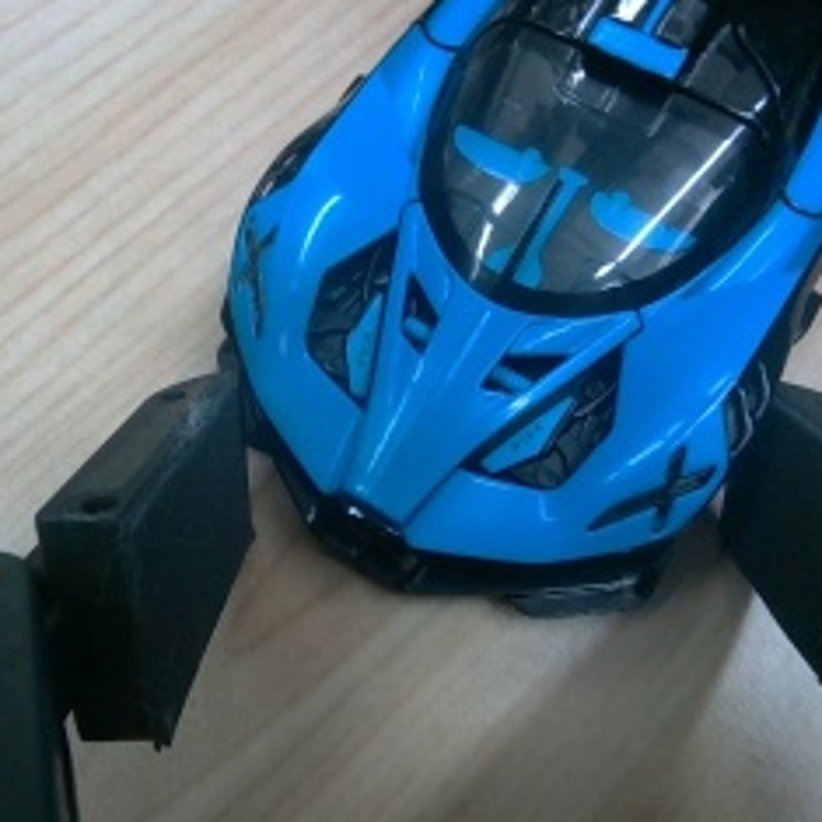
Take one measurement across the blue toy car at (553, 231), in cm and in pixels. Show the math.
Actual span ≈ 5.9 cm
Edges: (315, 124), (793, 339)
Apparent span = √((793 − 315)² + (339 − 124)²) = 524 px
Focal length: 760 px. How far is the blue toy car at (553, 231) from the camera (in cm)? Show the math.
Depth = focal length × actual span ÷ apparent span = 760 × 5.9 ÷ 524 = 8.6 cm
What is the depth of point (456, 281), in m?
0.082
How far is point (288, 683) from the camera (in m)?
0.098
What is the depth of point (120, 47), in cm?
13.6
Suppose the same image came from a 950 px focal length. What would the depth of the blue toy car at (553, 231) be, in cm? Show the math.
Depth = focal length × actual span ÷ apparent span = 950 × 5.9 ÷ 524 = 10.7 cm
